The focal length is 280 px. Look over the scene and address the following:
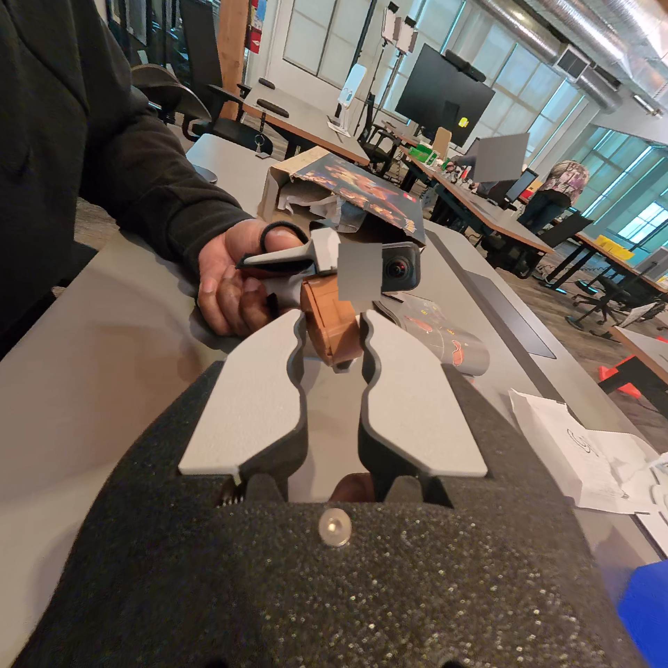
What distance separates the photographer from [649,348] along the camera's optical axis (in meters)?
1.312

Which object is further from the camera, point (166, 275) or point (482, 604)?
point (166, 275)

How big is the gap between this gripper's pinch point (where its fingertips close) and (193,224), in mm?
212

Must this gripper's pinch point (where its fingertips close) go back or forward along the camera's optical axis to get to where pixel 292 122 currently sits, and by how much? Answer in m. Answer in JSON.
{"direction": "forward", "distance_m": 1.438}

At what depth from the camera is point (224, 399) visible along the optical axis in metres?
0.079

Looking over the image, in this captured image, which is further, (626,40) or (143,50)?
(626,40)

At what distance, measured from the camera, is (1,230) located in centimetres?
16.2

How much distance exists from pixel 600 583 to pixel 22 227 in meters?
0.293

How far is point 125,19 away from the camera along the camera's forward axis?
118.9 cm

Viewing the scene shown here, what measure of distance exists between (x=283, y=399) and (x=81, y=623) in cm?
5.1

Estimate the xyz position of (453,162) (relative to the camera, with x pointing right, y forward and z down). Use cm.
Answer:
(136.2, 318.6, -195.2)

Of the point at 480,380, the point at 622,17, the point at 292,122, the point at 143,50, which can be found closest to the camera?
the point at 480,380

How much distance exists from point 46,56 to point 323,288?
227mm

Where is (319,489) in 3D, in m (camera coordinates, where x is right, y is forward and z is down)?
(-0.011, 0.201, 0.112)

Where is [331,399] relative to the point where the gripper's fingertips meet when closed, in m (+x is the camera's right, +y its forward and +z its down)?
(-0.002, 0.115, 0.071)

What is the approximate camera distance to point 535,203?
118.35 inches

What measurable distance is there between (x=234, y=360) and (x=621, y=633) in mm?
99

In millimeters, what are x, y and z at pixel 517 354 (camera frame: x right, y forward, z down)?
(305, 467, 33)

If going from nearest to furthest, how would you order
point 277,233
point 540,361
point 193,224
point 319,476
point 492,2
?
point 277,233 < point 319,476 < point 193,224 < point 540,361 < point 492,2

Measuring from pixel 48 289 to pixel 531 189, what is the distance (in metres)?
5.491

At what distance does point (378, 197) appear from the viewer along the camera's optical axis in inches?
20.35

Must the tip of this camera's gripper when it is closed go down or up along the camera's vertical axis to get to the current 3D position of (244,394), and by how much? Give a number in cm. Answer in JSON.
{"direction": "down", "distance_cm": 2.7}

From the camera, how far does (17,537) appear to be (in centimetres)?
13.4

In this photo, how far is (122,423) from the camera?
18.3 cm

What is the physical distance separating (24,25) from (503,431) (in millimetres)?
307

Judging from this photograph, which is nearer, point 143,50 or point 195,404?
point 195,404

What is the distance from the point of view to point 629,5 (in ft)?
11.138
